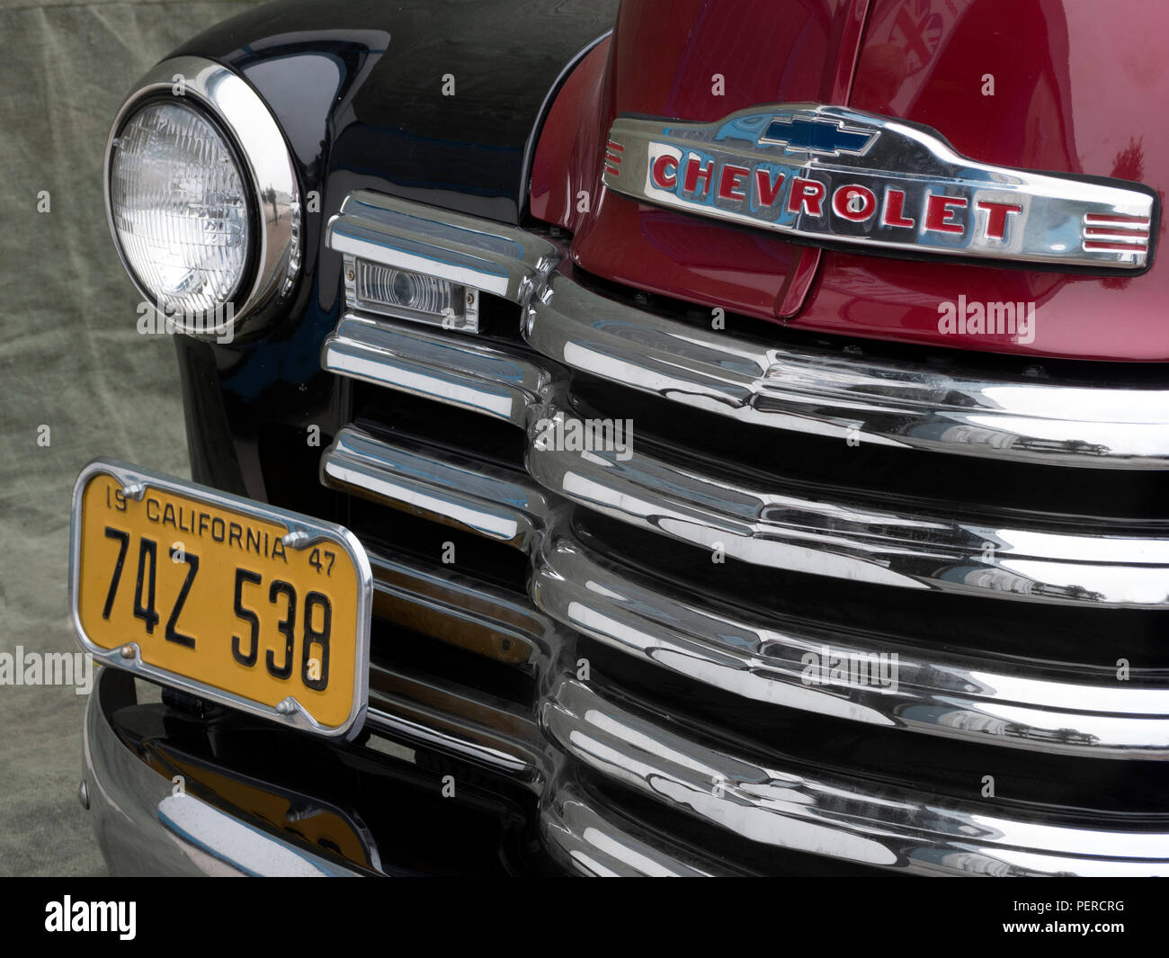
Prompt: Tell me how far into the scene the spot at (962, 291) sits, measured from the camera. Answer in m. Leave out the unit.
Response: 1.40

Prompt: Compute the norm of the vector from the headlight at (203, 199) to the chrome headlight bezel at (257, 178). Answer in m. Leave out the unit.
Response: 0.06

Prompt: What's the spatial distance between the spot at (754, 263) and the yellow license plate at (222, 596)? Answer in m. Leave out the unit.
Response: 0.56

Prompt: Give me the depth of the headlight at (203, 199). Answer in m. Leave out the unit.
Response: 1.83

Prompt: From this vantage point, how far off is the yellow license plate? Answer in m. Leave out the unit.
Response: 1.75

